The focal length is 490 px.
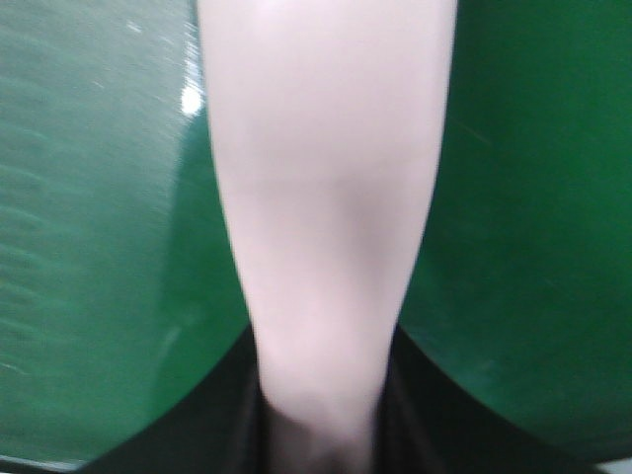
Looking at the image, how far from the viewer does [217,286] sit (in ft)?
0.79

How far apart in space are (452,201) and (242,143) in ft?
0.55

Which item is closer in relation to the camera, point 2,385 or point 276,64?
point 276,64

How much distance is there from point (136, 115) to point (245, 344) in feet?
0.52

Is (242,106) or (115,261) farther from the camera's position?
(115,261)

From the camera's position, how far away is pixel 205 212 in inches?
9.08

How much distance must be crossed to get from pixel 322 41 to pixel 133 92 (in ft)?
0.56

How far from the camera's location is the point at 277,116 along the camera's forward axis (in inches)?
3.00

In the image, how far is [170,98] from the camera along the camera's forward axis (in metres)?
0.22

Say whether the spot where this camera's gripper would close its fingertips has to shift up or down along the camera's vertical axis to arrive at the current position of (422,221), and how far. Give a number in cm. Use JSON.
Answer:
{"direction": "up", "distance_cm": 3.0}

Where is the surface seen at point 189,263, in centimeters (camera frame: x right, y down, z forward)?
(-6.2, 2.0, 23.7)

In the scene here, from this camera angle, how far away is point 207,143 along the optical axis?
8.76 inches

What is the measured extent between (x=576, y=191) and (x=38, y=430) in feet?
0.98

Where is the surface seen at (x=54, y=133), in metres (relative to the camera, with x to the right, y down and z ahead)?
(-0.118, -0.039, 0.222)

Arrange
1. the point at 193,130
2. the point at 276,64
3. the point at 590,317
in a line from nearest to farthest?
the point at 276,64, the point at 193,130, the point at 590,317

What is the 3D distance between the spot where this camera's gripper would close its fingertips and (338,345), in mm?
36

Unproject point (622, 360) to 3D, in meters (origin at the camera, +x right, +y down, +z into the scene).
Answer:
(0.155, 0.071, 0.249)

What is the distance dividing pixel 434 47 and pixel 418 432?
59mm

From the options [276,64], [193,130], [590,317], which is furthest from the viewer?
[590,317]

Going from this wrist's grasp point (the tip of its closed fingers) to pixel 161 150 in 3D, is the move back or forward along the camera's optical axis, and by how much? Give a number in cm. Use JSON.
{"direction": "forward", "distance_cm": 10.3}

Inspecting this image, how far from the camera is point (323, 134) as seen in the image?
3.02 inches

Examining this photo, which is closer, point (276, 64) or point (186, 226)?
point (276, 64)

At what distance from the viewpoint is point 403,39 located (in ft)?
0.24

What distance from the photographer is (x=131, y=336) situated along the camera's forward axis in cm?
24.7

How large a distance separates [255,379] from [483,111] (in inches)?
6.93

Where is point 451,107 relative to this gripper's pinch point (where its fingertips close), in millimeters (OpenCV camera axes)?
(60, -80, 96)

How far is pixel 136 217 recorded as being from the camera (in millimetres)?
231
